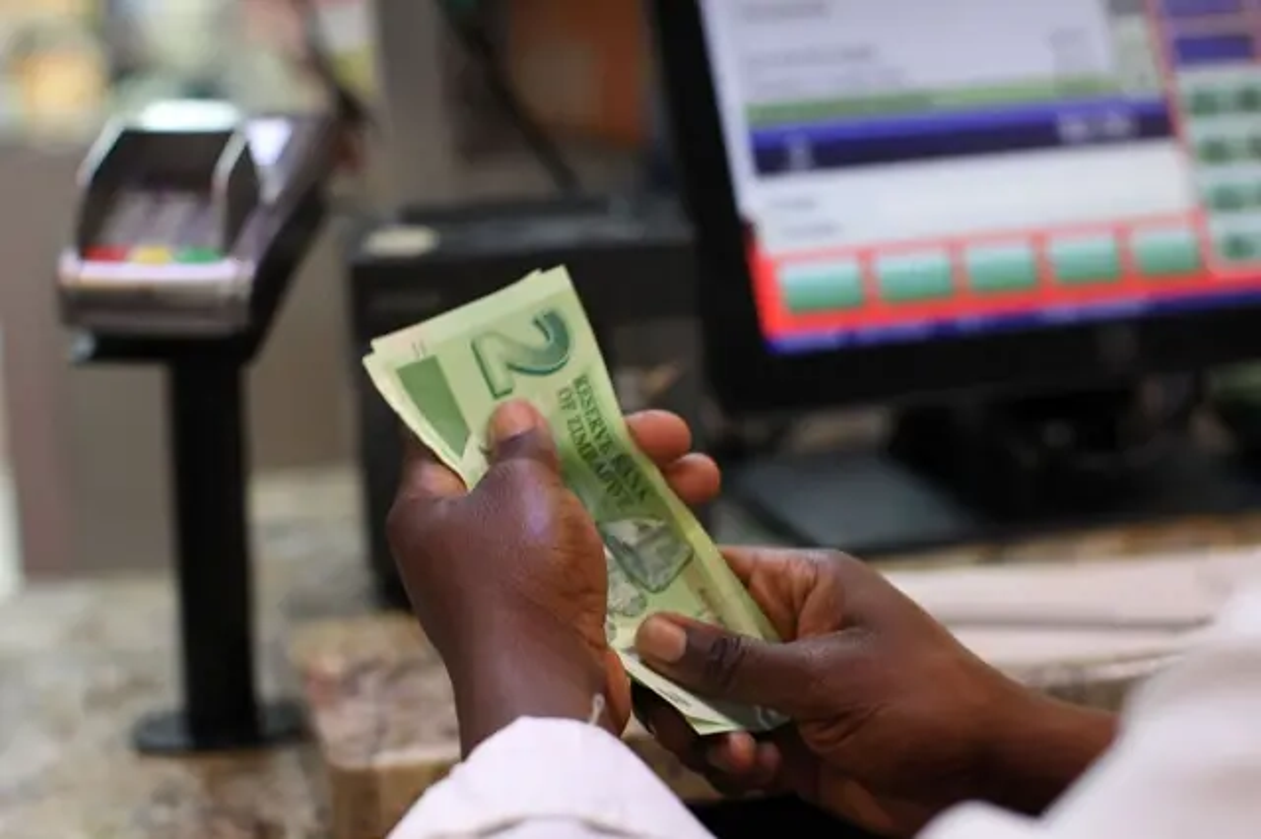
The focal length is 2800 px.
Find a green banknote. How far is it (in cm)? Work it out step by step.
Position in the image: (590, 451)
Endpoints: (452, 314), (775, 723)
Span in pixels = √((775 − 452)² + (723 − 314)²) = 521 px
Actual span ≈ 14.5 cm
Distance from the camera = focal length × actual span ÷ span in pixels = 2800 × 14.5 ÷ 521 = 77.9 cm
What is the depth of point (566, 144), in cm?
111.5
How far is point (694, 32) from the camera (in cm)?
97.3
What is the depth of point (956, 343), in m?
0.996
